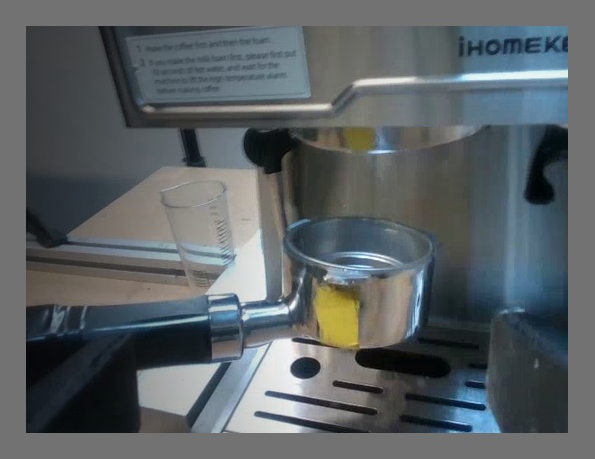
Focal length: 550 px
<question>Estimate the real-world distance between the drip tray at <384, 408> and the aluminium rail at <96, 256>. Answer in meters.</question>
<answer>Just about 0.372m.</answer>
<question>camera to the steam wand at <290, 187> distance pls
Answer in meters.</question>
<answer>I'd say 0.345m.</answer>
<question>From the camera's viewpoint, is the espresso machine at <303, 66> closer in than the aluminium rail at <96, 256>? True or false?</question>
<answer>true</answer>
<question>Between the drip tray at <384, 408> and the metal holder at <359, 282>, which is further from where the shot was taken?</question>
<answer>Farther: the drip tray</answer>
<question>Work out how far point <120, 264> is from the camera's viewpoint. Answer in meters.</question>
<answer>0.560m or so.</answer>
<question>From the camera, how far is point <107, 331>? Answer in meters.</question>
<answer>The depth is 0.197m.</answer>
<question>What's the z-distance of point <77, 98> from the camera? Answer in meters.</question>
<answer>1.381m, roughly.</answer>
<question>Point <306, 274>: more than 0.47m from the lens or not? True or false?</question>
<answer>false</answer>
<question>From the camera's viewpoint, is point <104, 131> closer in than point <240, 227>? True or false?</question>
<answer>false</answer>
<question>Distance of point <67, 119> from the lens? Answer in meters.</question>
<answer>1.424m.</answer>
